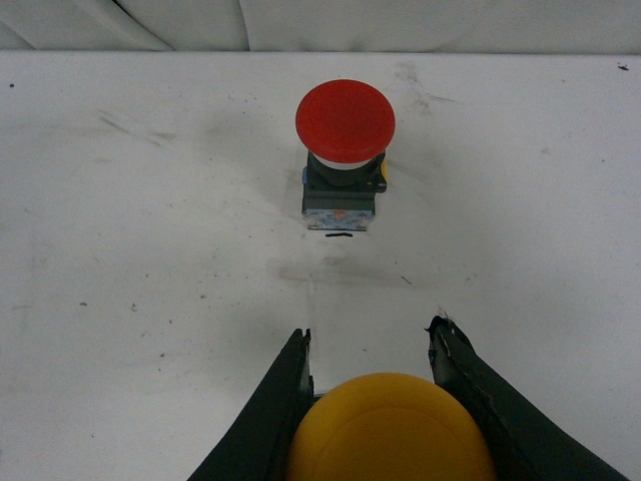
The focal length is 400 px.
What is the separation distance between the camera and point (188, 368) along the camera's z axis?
0.625 feet

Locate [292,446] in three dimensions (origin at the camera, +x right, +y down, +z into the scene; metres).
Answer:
(-0.005, 0.038, 0.074)

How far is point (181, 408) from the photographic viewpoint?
0.184m

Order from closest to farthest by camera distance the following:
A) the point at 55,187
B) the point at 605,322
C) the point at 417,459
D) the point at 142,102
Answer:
the point at 417,459 → the point at 605,322 → the point at 55,187 → the point at 142,102

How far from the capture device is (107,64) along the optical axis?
260mm

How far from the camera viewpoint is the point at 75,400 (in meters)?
0.185

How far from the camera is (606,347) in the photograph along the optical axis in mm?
196

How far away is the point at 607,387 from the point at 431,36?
218 millimetres

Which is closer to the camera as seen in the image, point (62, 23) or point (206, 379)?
point (206, 379)

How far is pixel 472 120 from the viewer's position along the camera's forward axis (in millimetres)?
246

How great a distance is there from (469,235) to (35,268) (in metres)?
0.232

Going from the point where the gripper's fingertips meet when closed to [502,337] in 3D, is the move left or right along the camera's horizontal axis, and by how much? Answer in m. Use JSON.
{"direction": "right", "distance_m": 0.082}

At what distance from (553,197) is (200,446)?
226 mm

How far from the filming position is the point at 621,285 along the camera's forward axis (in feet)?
0.682

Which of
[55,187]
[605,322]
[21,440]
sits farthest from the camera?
[55,187]

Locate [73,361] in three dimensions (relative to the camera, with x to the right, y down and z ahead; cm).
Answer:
(-12.0, 5.6, 19.1)

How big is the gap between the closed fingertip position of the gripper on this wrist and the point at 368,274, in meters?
0.110

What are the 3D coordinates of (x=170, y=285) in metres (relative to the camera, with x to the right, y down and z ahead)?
(-0.078, 0.021, 0.205)

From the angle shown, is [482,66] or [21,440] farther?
[482,66]

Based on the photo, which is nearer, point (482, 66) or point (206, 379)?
point (206, 379)

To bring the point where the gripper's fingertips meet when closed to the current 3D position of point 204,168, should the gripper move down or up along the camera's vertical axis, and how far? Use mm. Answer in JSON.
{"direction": "up", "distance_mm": 67}

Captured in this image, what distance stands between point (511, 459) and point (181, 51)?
11.24 inches

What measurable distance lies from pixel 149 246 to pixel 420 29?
20.3cm

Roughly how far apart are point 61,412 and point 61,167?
0.135m

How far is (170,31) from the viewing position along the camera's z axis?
244 mm

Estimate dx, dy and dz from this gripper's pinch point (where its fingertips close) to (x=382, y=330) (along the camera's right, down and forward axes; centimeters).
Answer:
(2.2, 2.0, 9.7)

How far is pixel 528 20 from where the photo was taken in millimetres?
234
